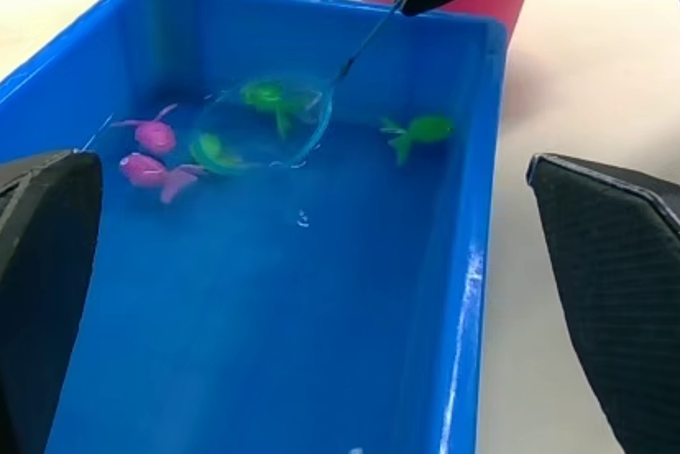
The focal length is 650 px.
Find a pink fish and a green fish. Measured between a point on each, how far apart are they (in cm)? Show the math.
Pink fish: at (142, 170), depth: about 30.7 cm
Green fish: at (431, 129), depth: about 32.7 cm
Gap in the image plane: about 14.4 cm
Depth gap = 32.7 - 30.7 = 2.0 cm
Straight-line distance = sqrt(gap in the image plane^2 + depth gap^2) = sqrt(14.4^2 + 2.0^2) = 14.5 cm
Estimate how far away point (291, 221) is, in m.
0.291
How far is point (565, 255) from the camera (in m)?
0.090
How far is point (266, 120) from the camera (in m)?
0.350
